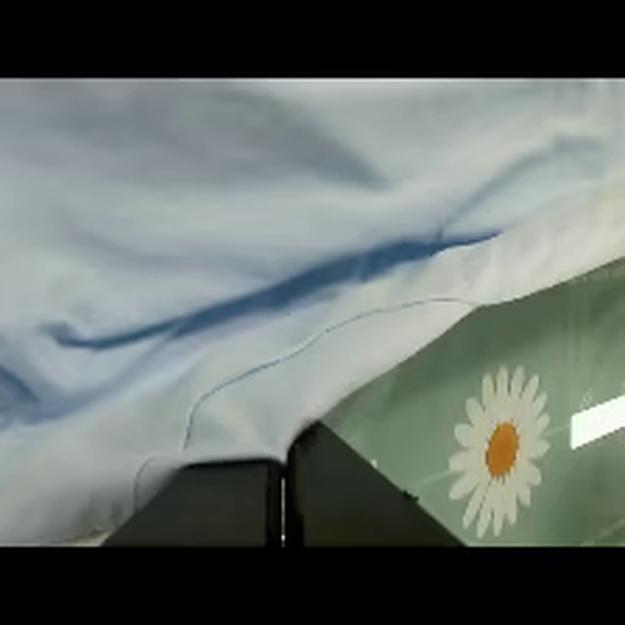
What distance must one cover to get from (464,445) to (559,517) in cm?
15.1

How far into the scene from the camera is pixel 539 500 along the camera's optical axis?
521 millimetres

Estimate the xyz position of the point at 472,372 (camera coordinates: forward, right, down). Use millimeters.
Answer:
(448, 121, 33)

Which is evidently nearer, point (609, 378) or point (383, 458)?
point (383, 458)

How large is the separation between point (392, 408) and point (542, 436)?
172 mm

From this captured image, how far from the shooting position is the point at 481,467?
470 mm

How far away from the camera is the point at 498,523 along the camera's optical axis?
0.487 metres

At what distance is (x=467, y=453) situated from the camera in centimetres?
45.8

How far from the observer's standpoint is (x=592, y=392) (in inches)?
21.66

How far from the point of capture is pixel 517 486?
0.500 metres

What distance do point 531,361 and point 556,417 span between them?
0.207 ft

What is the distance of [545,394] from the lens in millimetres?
507

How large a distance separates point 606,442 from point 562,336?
0.130 meters

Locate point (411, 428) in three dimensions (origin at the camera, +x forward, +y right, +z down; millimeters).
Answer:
(419, 75, 66)

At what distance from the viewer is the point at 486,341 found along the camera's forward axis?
453 millimetres

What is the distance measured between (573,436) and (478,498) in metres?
0.122

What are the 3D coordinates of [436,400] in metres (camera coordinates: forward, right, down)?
(0.430, 0.093, 0.049)

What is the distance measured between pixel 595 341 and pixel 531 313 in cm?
9.8

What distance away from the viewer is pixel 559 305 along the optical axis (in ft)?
1.643
